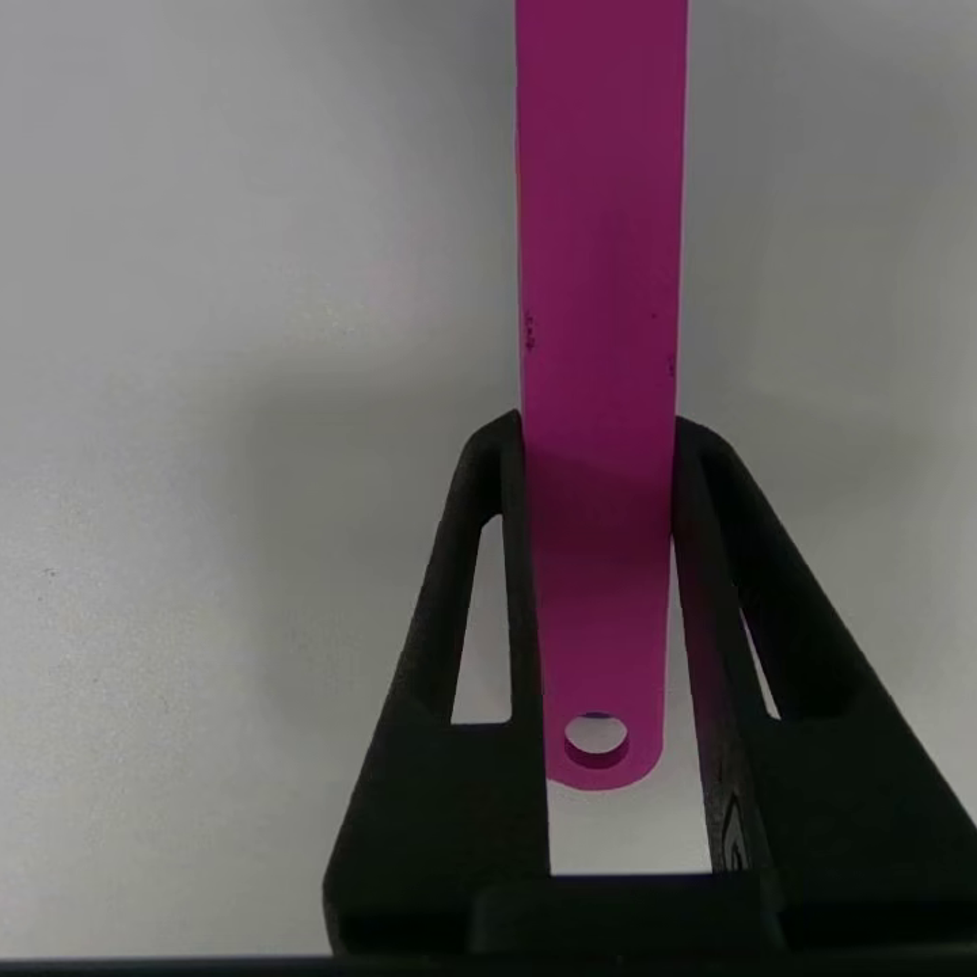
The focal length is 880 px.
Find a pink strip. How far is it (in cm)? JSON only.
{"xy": [599, 272], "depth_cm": 10.3}
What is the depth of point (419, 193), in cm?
13.1
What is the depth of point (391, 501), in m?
0.14
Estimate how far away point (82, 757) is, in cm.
13.9
